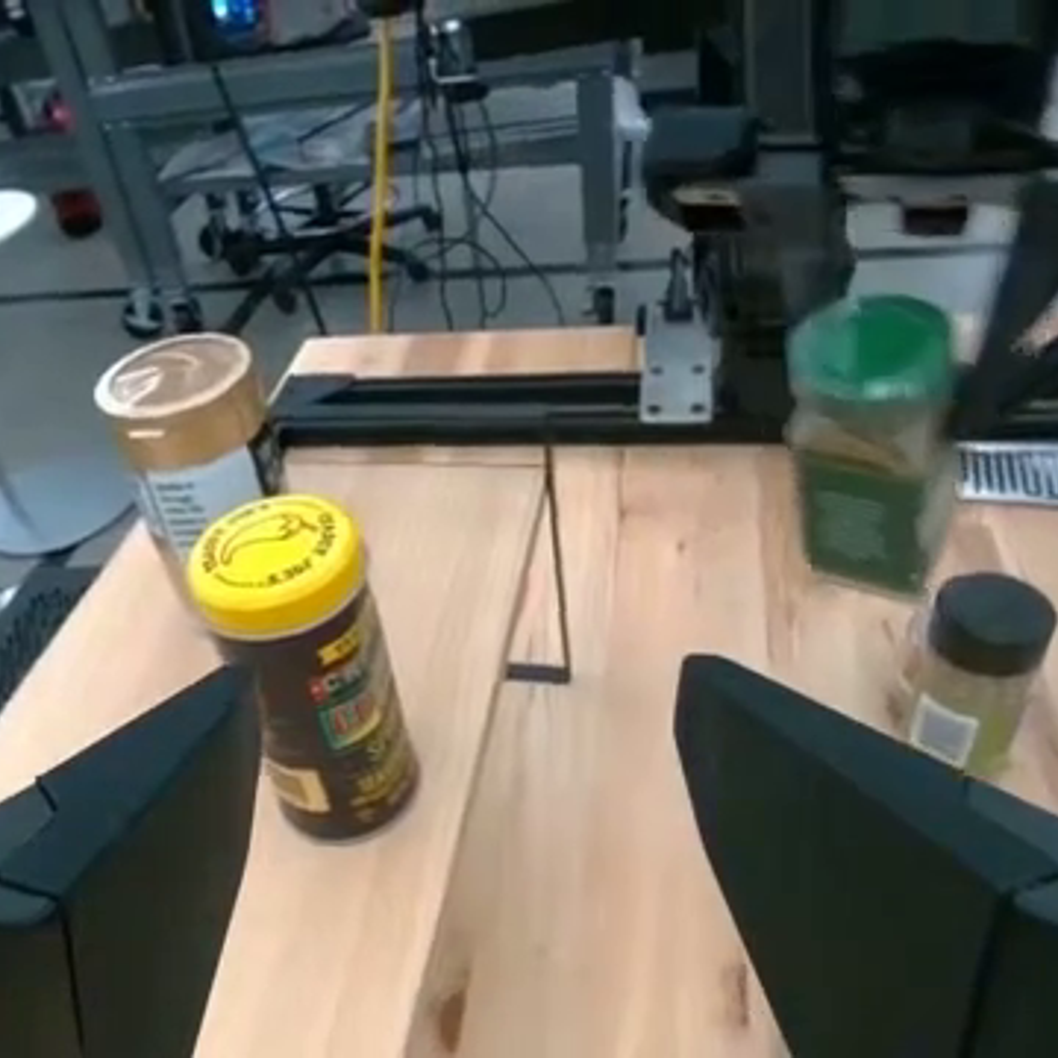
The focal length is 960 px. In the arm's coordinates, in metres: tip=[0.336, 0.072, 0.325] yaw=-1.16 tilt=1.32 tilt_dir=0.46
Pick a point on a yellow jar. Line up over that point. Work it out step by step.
Yellow jar: at (301, 662)
Spot straight below the gripper: below the image
Gap right in the image ≈ -0.052 m
Gap up in the image ≈ 0.114 m
Image right, in the arm's axes = (cos(yaw), sin(yaw)) = (cos(-1.16), sin(-1.16)) = (0.399, -0.917)
Image up, in the arm's axes = (-sin(yaw), cos(yaw)) = (0.917, 0.399)
Move = gap right × image right + gap up × image up = -0.052 × (0.399, -0.917) + 0.114 × (0.917, 0.399) = (0.084, 0.093) m
New position = tip + move = (0.336, 0.072) + (0.084, 0.093) = (0.420, 0.165) m
Distance to move = √(0.084² + 0.093²) = 0.125 m
Lined up before the move (within 0.02 m)? 0.125 ≥ 0.02, so no
